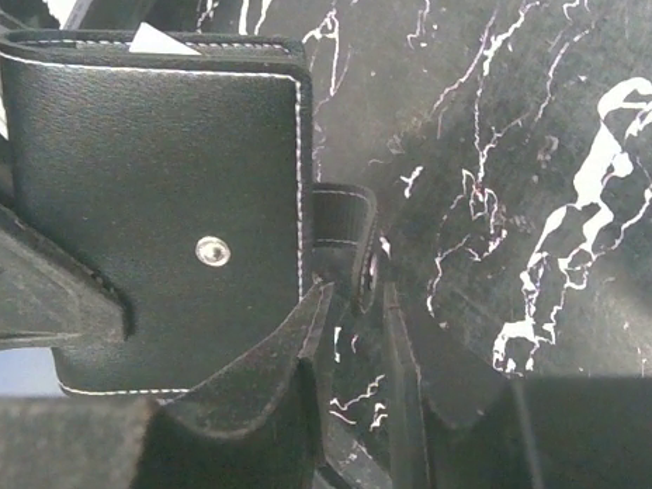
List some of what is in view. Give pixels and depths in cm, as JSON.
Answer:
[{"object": "card holder", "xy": [149, 183], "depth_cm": 15.1}, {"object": "shiny metal snap", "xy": [212, 249], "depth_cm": 15.9}]

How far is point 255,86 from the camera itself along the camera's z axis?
13.5 cm

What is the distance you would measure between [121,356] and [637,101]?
192mm

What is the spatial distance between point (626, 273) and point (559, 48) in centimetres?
8.9

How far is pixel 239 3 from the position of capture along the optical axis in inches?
13.29

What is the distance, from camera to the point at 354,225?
18.1cm

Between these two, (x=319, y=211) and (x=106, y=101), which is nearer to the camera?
(x=106, y=101)

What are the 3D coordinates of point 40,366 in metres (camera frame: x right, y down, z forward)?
(-0.243, 0.103, 0.540)

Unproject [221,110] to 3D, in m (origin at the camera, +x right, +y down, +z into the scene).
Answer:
(-0.023, -0.030, 0.139)

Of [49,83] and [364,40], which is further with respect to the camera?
[364,40]

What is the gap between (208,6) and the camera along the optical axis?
354 millimetres

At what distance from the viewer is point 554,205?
234 mm

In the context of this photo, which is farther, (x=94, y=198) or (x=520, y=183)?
(x=520, y=183)

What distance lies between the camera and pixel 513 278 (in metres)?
0.249

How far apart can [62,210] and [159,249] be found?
0.084ft

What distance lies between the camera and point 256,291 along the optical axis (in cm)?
16.5

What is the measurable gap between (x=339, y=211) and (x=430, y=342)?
0.083 meters

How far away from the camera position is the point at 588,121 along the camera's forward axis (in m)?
0.222
